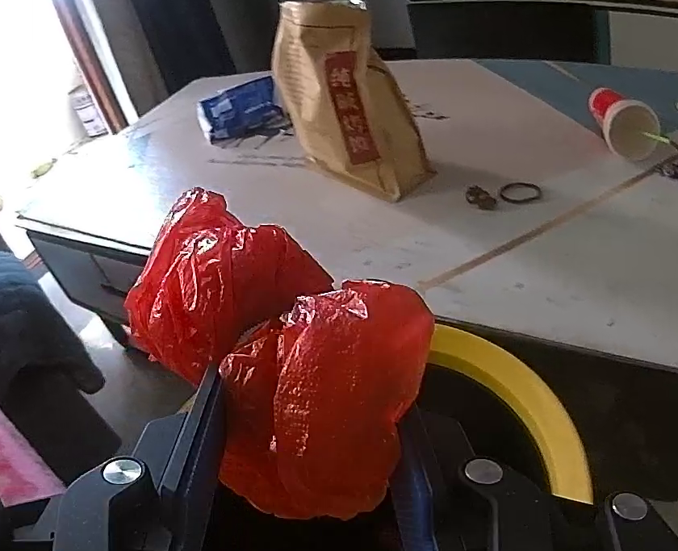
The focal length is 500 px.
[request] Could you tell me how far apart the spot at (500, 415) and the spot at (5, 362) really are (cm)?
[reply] 69.3 cm
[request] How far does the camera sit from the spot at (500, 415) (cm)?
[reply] 30.1 cm
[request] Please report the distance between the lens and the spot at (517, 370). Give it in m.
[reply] 0.290 m
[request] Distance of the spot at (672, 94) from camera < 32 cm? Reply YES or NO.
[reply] NO
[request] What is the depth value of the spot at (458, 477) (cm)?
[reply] 7.9 cm
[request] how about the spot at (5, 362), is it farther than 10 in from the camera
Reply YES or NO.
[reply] YES
